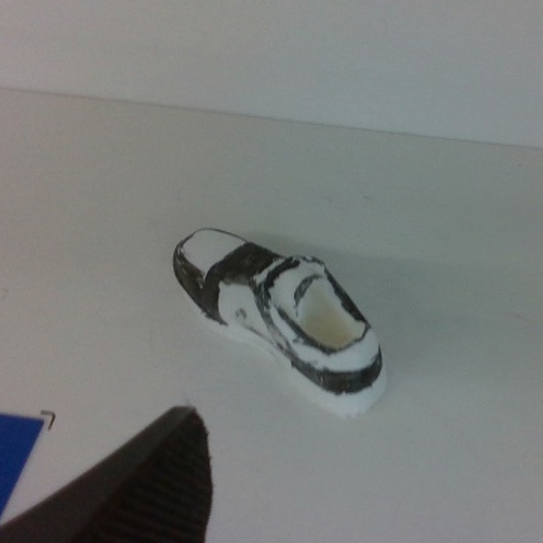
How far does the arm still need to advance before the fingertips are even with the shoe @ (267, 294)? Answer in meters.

Approx. 0.257 m.

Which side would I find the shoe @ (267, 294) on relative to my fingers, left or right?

It's left for the shoe @ (267, 294).

